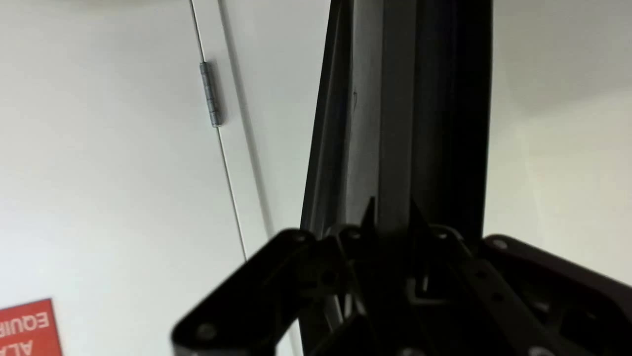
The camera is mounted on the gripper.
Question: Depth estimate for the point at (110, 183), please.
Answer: Looks like 66.9 cm.

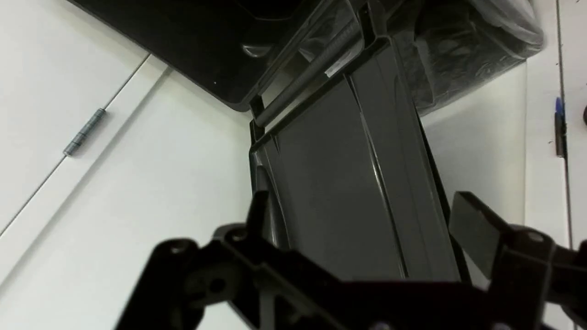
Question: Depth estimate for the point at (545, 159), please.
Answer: Looks like 48.5 cm.

